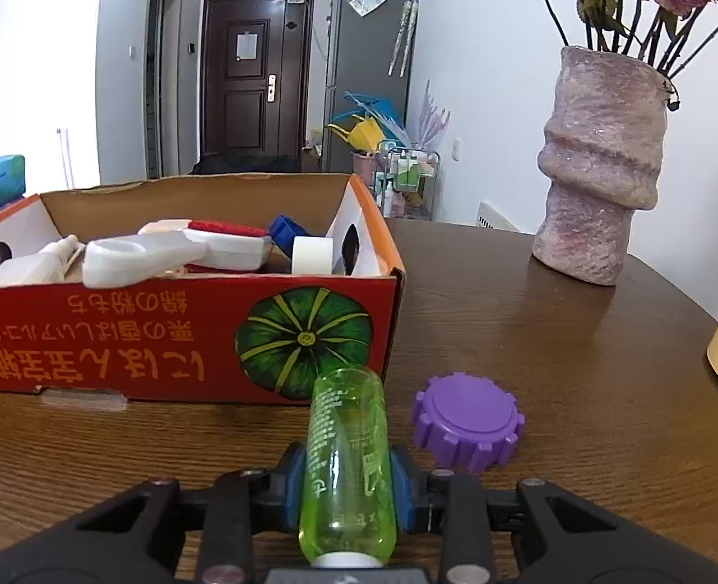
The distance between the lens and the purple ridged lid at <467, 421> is 0.174 metres.
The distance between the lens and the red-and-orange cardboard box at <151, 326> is 0.166 metres.
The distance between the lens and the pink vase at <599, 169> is 0.341 metres.
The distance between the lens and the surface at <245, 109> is 4.168 metres.
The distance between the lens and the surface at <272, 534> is 0.124 metres.
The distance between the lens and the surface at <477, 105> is 1.441 metres.
